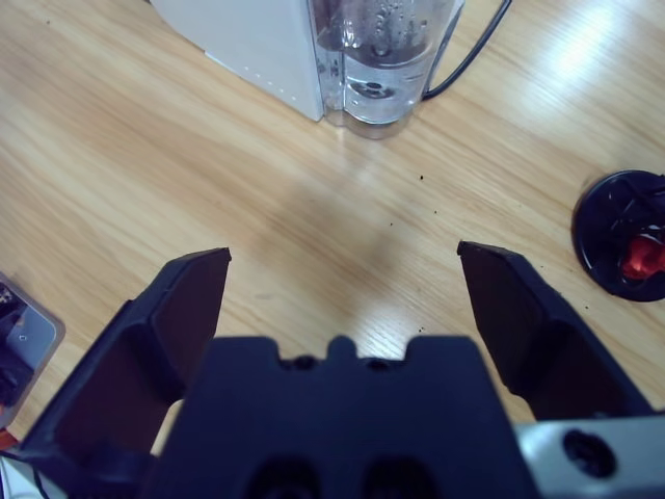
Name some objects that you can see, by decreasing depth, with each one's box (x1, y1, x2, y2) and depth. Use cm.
black plastic part: [573, 170, 665, 301]; 25.1 cm
red object: [621, 236, 665, 280]; 21.9 cm
white coffee machine: [152, 0, 463, 136]; 18.9 cm
black plastic part: [458, 242, 654, 420]; 7.7 cm
black plastic part: [142, 337, 539, 499]; 4.4 cm

